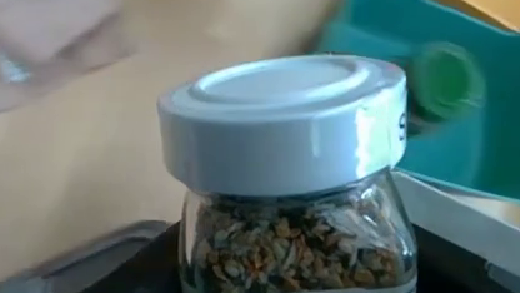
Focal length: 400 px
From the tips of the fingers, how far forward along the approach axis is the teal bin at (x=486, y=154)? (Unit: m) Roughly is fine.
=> 0.24 metres more.
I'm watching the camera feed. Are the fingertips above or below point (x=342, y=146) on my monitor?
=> In the image, the fingertips are below point (x=342, y=146).
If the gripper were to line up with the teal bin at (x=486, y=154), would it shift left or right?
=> My answer: right.
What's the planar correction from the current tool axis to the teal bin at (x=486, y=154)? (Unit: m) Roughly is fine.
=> The gripper should go 0.21 metres to the right and 0.06 metres down.
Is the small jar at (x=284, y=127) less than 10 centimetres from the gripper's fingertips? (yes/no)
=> yes
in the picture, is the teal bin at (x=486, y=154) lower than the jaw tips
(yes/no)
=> No.
